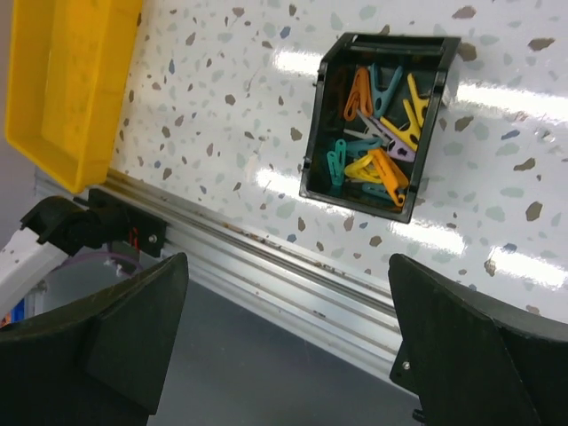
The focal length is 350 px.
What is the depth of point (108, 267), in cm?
68.9
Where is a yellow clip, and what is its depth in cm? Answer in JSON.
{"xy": [417, 99], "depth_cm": 36.7}
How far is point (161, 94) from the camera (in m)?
0.56
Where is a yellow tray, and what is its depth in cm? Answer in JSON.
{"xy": [72, 48], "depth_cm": 63.5}
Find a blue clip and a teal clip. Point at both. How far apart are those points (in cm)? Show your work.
Blue clip: at (358, 148), depth ≈ 39.7 cm
Teal clip: at (382, 97), depth ≈ 38.3 cm
Difference across the image ≈ 5.9 cm
Depth difference = 39.7 - 38.3 = 1.4 cm
Straight-line distance = sqrt(difference across the image^2 + depth difference^2) = sqrt(5.9^2 + 1.4^2) = 6.1 cm
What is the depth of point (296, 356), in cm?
51.0
